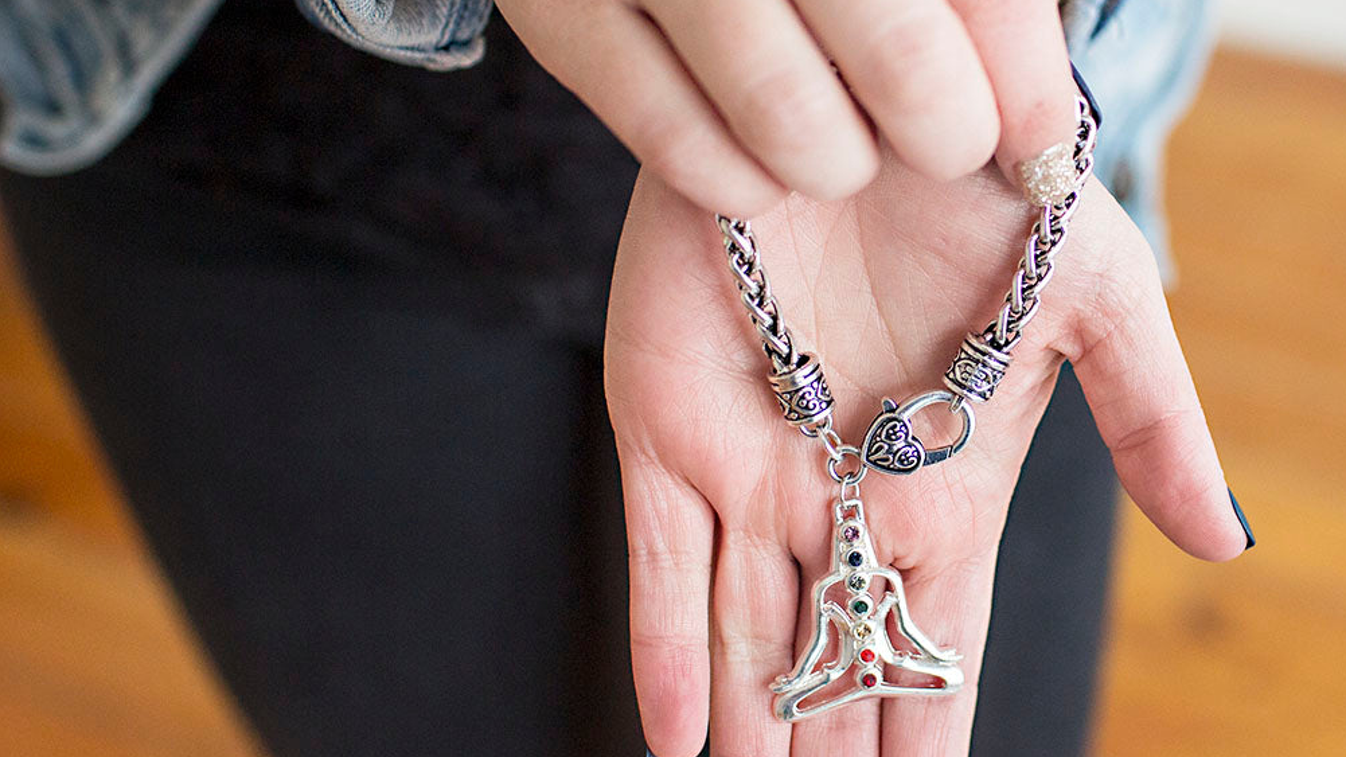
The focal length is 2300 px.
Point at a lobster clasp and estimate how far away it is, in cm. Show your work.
Position in the image: (901, 437)
Edges: (863, 456), (968, 409)
Size in the image = sqrt((968 - 863)**2 + (456 - 409)**2) = 115 px
Physical size ~ 2.5 cm
Distance from the camera = focal length * physical size / size in the image = 2300 * 2.5 / 115 = 50.0 cm
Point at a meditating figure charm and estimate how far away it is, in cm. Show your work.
Position in the image: (861, 631)
Edges: (854, 492), (862, 694)
Size in the image = sqrt((862 - 854)**2 + (694 - 492)**2) = 202 px
Physical size ~ 4.4 cm
Distance from the camera = focal length * physical size / size in the image = 2300 * 4.4 / 202 = 50.1 cm
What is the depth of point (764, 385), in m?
0.50
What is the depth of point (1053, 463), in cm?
59.0
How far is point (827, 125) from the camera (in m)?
0.42
